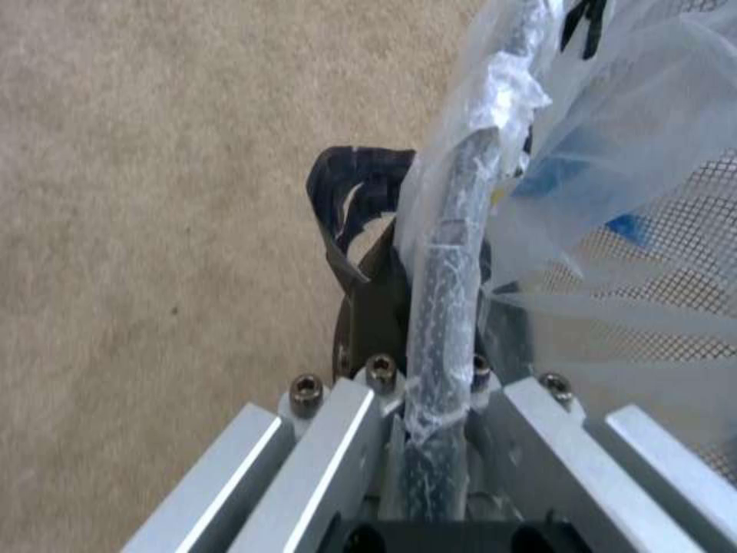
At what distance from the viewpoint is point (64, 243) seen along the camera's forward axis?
0.34m

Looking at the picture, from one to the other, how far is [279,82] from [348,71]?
9.7cm

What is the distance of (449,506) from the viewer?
0.09m

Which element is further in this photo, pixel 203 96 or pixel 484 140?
pixel 203 96

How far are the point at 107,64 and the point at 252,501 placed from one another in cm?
45.5

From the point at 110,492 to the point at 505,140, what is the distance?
0.37 metres

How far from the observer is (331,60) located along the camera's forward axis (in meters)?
0.49

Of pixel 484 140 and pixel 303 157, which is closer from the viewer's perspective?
pixel 484 140

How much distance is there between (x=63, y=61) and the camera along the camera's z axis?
1.241 ft

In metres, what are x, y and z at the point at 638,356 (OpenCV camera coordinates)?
(0.159, 0.034, 0.217)

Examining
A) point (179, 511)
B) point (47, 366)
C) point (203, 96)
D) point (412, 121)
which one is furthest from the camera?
point (412, 121)

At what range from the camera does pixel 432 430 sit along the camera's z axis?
0.294ft

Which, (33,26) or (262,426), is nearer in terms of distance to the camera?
(262,426)

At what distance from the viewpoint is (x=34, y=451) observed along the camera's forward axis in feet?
1.00

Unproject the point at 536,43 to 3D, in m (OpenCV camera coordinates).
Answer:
(0.045, -0.048, 0.099)

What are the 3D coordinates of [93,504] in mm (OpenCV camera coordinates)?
(-230, 142, 309)

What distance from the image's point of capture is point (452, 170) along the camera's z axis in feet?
0.32

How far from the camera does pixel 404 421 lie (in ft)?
0.30

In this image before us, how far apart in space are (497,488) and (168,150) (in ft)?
1.35

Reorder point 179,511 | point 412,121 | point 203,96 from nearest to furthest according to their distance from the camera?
point 179,511 < point 203,96 < point 412,121

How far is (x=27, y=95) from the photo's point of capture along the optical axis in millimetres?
360

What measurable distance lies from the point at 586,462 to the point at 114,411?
1.237 ft

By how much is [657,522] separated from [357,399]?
0.06 metres
